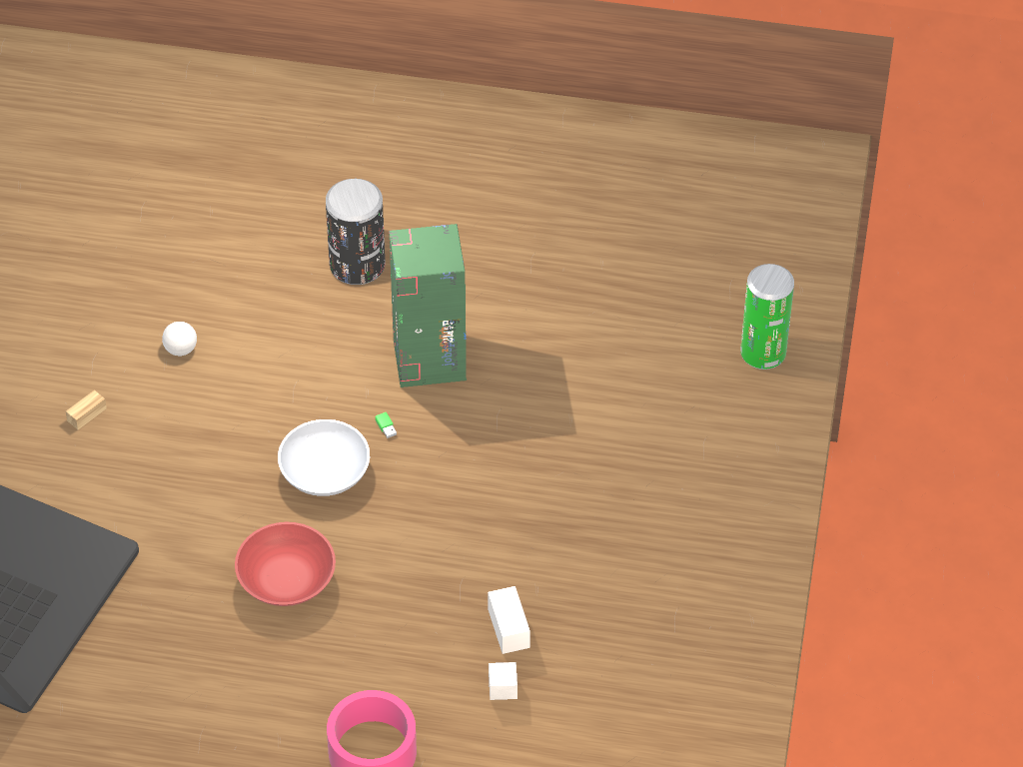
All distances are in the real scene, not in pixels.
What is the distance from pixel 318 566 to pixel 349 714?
0.208m

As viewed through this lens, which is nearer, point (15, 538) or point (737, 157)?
point (15, 538)

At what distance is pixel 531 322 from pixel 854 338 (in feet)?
2.999

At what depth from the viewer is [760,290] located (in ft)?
11.829

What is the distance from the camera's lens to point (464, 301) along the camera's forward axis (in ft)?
11.744

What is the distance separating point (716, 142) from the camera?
12.875 feet

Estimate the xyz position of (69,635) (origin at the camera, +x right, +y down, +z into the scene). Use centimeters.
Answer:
(-47.7, 27.2, 346.1)

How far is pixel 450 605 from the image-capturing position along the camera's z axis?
137.87 inches

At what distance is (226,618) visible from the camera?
3.490 m

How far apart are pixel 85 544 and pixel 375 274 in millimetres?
497

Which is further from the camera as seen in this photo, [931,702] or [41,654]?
[931,702]

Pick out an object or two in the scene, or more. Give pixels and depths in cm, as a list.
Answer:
- can [355,231]: 370.1 cm
- ball [179,339]: 368.5 cm

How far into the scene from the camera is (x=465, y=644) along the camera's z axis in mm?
3471

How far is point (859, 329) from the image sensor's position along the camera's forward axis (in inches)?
179.03

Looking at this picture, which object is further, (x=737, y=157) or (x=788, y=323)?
(x=737, y=157)

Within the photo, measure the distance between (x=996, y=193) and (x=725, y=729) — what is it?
153.1cm

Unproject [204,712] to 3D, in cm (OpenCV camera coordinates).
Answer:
(-32.7, 35.1, 341.6)

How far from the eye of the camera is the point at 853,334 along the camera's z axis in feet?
14.901
